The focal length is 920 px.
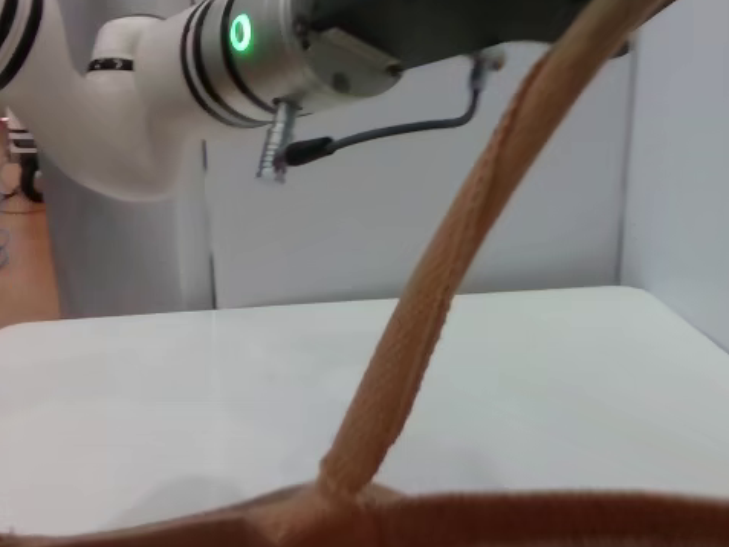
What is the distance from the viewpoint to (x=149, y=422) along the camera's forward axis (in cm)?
58.1

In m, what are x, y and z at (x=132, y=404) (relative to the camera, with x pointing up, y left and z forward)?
(-0.086, 0.152, 0.607)

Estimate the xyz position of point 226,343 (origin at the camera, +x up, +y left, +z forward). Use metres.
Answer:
(-0.053, 0.105, 0.705)

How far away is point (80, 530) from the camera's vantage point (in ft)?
1.536

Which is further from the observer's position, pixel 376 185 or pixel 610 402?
pixel 376 185

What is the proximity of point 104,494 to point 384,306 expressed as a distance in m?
0.333

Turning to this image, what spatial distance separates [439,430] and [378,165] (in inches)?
11.35

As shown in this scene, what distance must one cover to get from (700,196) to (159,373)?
433 millimetres

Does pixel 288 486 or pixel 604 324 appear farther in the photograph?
pixel 604 324

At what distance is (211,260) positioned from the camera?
77.9 cm

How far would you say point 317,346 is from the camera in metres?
0.697

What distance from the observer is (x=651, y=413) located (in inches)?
23.10

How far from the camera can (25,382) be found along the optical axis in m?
0.638

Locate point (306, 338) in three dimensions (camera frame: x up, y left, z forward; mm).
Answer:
(-50, 45, 714)

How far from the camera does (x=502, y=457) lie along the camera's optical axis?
20.92 inches

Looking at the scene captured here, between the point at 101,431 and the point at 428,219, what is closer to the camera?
the point at 101,431

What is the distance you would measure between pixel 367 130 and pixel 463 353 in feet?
0.687

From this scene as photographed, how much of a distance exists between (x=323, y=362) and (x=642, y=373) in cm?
22.4

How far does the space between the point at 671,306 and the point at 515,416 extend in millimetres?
256

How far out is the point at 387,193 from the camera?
0.793 m

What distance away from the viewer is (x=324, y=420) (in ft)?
1.909
